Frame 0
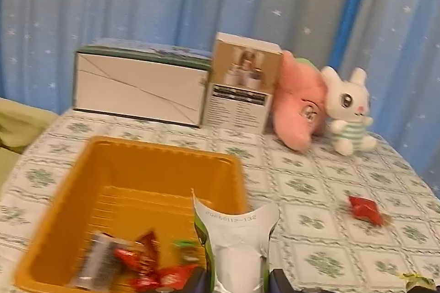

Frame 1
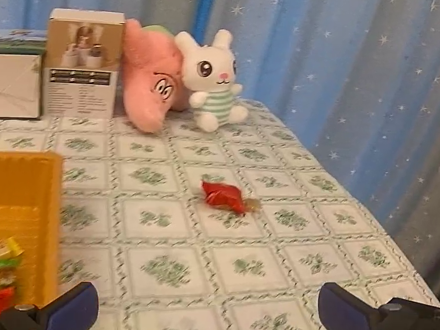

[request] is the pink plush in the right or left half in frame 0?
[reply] right
